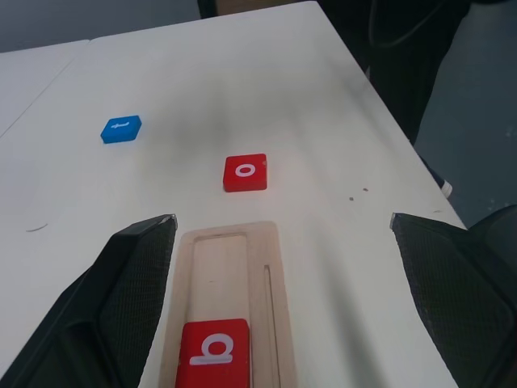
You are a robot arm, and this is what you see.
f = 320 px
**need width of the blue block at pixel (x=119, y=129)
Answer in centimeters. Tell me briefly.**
Probably around 3.6 centimetres.

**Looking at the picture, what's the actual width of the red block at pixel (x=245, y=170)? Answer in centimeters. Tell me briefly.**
About 3.1 centimetres, judging by the image.

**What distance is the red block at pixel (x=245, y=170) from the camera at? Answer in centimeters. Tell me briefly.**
Maybe 23.5 centimetres.

